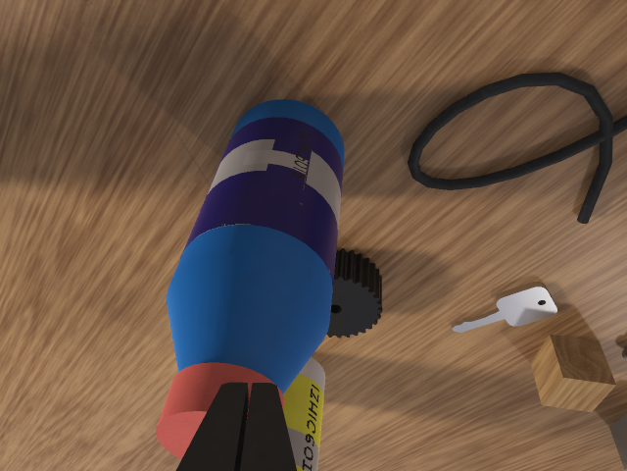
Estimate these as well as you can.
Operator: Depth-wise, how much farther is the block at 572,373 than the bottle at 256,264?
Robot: about 13.1 centimeters
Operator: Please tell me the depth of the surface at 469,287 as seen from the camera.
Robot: about 26.9 centimeters
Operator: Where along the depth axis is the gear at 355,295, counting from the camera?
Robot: about 25.1 centimeters
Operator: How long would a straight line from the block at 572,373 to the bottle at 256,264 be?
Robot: about 21.1 centimeters
